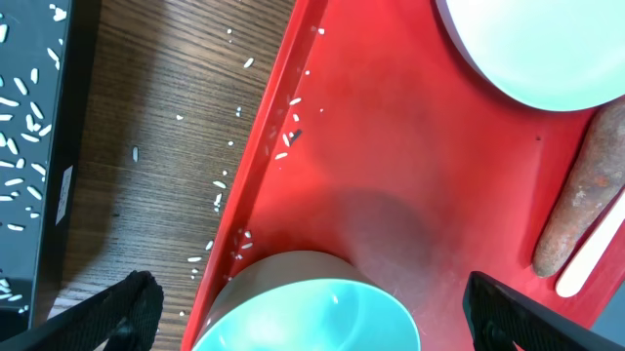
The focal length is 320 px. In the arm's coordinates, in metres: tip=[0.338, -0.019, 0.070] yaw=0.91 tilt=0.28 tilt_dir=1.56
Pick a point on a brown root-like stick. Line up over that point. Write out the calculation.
Brown root-like stick: at (596, 180)
Spot straight below the gripper: (277, 199)
Offset right in the picture ≈ 0.192 m
Offset up in the picture ≈ 0.004 m
Picture right, in the arm's axes = (cos(yaw), sin(yaw)) = (cos(0.91), sin(0.91)) = (0.614, 0.790)
Picture up, in the arm's axes = (-sin(yaw), cos(yaw)) = (-0.790, 0.614)
Move = offset right × picture right + offset up × picture up = 0.192 × (0.614, 0.790) + 0.004 × (-0.790, 0.614) = (0.115, 0.154) m
New position = tip + move = (0.338, -0.019) + (0.115, 0.154) = (0.453, 0.135) m
Length of the move = √(0.115² + 0.154²) = 0.192 m
Lined up already (within 0.02 m)? 0.192 ≥ 0.02, so no
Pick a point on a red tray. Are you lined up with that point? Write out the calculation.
Red tray: at (413, 185)
Spot straight below the gripper: (277, 199)
Offset right in the picture ≈ 0.080 m
Offset up in the picture ≈ 0.001 m
Picture right, in the arm's axes = (cos(yaw), sin(yaw)) = (cos(0.91), sin(0.91)) = (0.614, 0.790)
Picture up, in the arm's axes = (-sin(yaw), cos(yaw)) = (-0.790, 0.614)
Move = offset right × picture right + offset up × picture up = 0.080 × (0.614, 0.790) + 0.001 × (-0.790, 0.614) = (0.048, 0.064) m
New position = tip + move = (0.338, -0.019) + (0.048, 0.064) = (0.386, 0.045) m
Length of the move = √(0.048² + 0.064²) = 0.080 m
Lined up (within 0.02 m)? 0.080 ≥ 0.02, so no
